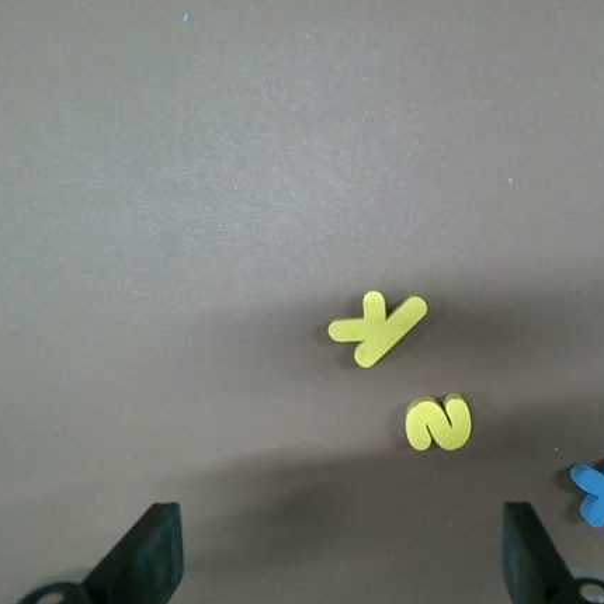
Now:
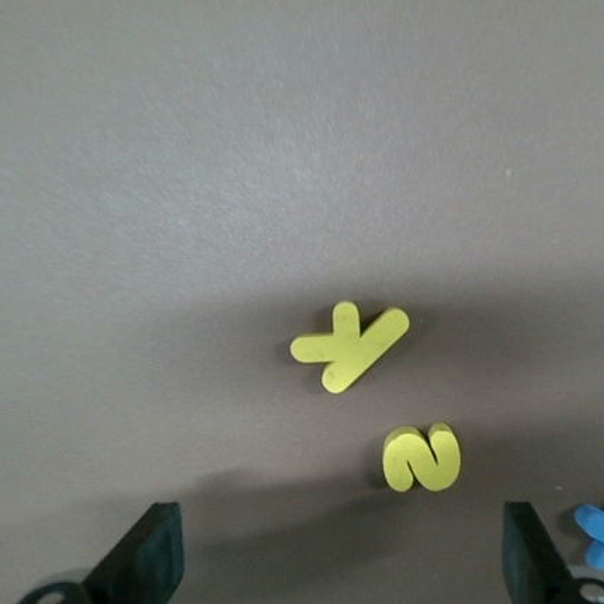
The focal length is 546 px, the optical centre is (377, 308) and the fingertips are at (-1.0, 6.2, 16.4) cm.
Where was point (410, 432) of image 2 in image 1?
[429, 400]
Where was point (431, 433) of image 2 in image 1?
[447, 401]
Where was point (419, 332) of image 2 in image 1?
[435, 315]
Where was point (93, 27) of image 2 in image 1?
[164, 65]
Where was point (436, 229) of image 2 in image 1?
[449, 229]
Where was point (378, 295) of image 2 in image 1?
[401, 285]
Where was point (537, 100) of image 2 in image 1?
[534, 118]
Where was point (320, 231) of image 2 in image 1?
[352, 231]
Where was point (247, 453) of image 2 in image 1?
[291, 419]
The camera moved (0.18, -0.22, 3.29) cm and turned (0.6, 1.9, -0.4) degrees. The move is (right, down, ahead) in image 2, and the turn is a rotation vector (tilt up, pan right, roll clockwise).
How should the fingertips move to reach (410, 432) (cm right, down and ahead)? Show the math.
Match in image 1: (429, 400)
Lens distortion: small
Without the rotation = (429, 400) rotated by (-0.6, -1.9, 0.4) degrees = (410, 406)
Parallax in y = 406 − 432 = -26 px
Pixels from centre = 406 − 308 = 98 px
Depth = (focal length × move down − pixels from centre × move ahead) ÷ parallax = (546 × (-0.22) − 98 × 3.29) ÷ (-26) = (-120.12 − 322.42) ÷ (-26) = -442.54 ÷ (-26) = 17.0 cm
Right of the camera = (x − centre x) × depth ÷ focal length = (410 − 377) × 17.0 ÷ 546 = 1.0 cm
Down from the camera = (y − centre y) × depth ÷ focal length = (432 − 308) × 17.0 ÷ 546 = 3.9 cm
Offset = (right, down, depth) − fingertips = (1.0, 3.9, 17.0) − (-1.0, 6.2, 16.4) = (2.0, -2.3, 0.6) cm
Between the fingers? no
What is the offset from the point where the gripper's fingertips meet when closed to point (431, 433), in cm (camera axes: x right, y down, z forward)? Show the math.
Match in image 1: (447, 401)
Lens distortion: small
Without the rotation = (447, 401) rotated by (-0.6, -1.9, 0.4) degrees = (428, 407)
Parallax in y = 407 − 433 = -26 px
Pixels from centre = 407 − 308 = 99 px
Depth = (focal length × move down − pixels from centre × move ahead) ÷ parallax = (546 × (-0.22) − 99 × 3.29) ÷ (-26) = (-120.12 − 325.71) ÷ (-26) = -445.83 ÷ (-26) = 17.1 cm
Right of the camera = (x − centre x) × depth ÷ focal length = (431 − 377) × 17.1 ÷ 546 = 1.7 cm
Down from the camera = (y − centre y) × depth ÷ focal length = (433 − 308) × 17.1 ÷ 546 = 3.9 cm
Offset = (right, down, depth) − fingertips = (1.7, 3.9, 17.1) − (-1.0, 6.2, 16.4) = (2.7, -2.3, 0.7) cm
Between the fingers? no
